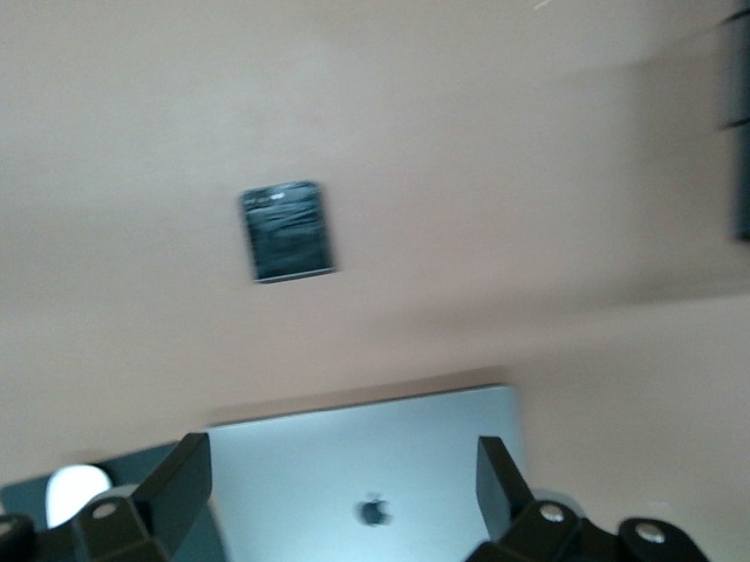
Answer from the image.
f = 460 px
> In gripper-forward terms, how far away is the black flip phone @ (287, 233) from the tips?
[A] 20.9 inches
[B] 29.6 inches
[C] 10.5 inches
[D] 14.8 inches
C
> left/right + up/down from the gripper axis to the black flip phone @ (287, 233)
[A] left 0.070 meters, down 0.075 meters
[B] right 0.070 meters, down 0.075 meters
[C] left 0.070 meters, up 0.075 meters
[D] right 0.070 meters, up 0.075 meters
C
